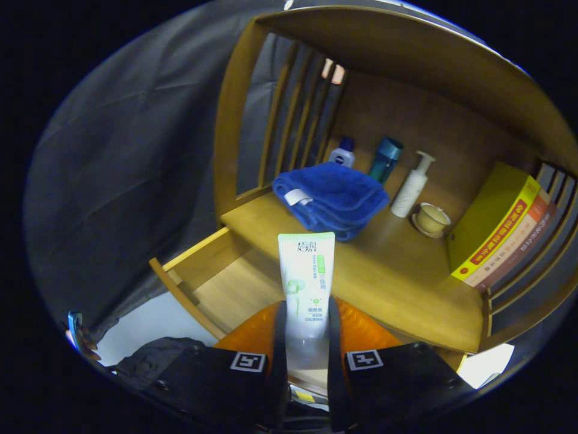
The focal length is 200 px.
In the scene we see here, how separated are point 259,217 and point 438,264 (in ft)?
1.322

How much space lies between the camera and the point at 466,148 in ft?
1.025

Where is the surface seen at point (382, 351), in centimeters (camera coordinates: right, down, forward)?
(3.8, 6.5, 5.7)

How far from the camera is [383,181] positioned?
1.642ft

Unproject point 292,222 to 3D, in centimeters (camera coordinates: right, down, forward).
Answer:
(0.7, 1.3, 38.1)

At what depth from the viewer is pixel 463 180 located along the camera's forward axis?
0.356 metres

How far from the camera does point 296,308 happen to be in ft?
0.387

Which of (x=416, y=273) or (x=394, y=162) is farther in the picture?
(x=394, y=162)

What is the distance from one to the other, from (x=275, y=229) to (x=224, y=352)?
29.3 centimetres

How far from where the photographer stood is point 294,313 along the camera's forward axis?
0.117 m

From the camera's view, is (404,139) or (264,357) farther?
(404,139)

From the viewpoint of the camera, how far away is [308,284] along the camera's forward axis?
12.2 cm

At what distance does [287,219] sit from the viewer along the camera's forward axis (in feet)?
1.271

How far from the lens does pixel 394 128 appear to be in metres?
0.426

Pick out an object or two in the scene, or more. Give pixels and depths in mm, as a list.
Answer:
- folded blue terry towel (333, 199): 356 mm
- teal bottle (385, 158): 454 mm
- white pump bottle (411, 187): 439 mm
- saucer (424, 232): 422 mm
- blue cap (346, 143): 504 mm
- pulled-out wooden drawer (218, 274): 384 mm

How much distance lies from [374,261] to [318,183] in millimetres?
208

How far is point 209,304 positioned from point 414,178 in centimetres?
57.8
